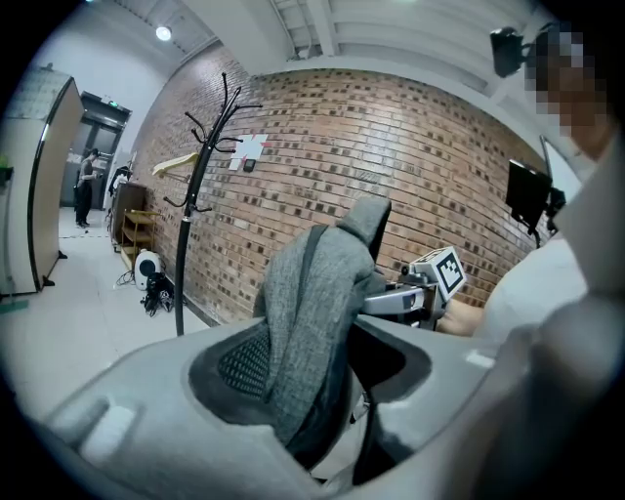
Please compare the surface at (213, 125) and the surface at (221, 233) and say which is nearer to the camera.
the surface at (213, 125)
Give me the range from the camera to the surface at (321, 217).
32.6in
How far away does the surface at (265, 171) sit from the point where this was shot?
35.7in
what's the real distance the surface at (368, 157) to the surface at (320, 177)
12.0in
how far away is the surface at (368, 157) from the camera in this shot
29.4in
